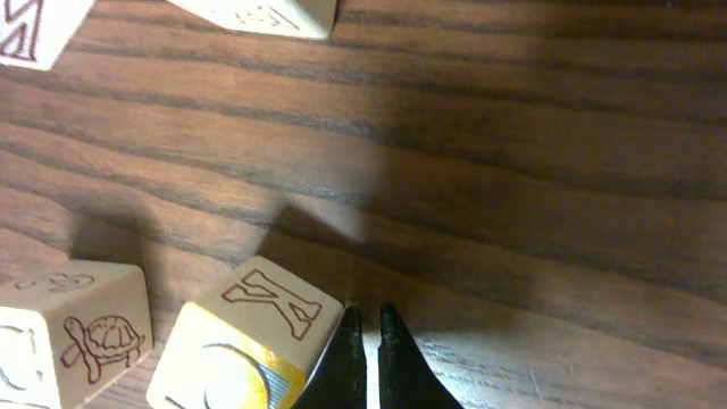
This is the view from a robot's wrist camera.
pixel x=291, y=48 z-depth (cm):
9.1
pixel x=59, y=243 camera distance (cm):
11.8
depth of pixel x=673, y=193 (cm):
8.0
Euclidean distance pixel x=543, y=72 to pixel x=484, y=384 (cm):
7.8
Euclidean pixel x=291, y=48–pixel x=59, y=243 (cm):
9.8
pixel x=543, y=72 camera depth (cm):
8.1
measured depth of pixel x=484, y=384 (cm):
9.6
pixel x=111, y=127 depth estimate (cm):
10.6
